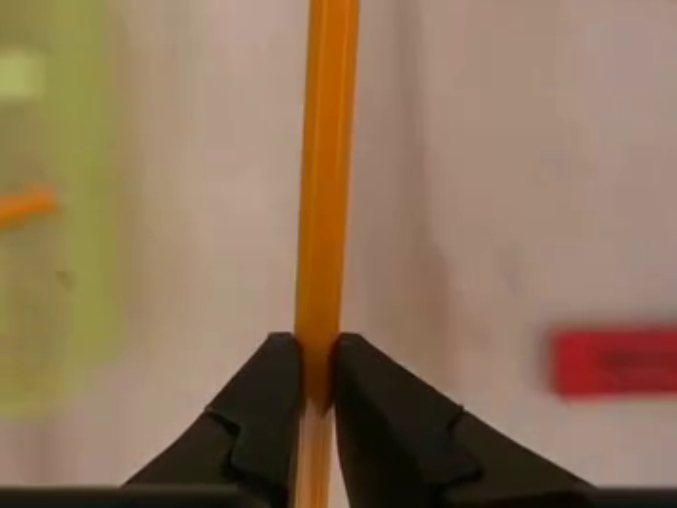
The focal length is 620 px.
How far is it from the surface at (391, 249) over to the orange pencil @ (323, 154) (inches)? Roughly 3.8in.
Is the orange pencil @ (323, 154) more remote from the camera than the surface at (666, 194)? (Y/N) N
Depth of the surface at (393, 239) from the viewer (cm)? Roughly 18.7cm.
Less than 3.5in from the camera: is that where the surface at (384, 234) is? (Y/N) N
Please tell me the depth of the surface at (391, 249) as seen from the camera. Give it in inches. 7.4in.
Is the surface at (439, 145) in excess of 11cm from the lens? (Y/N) Y
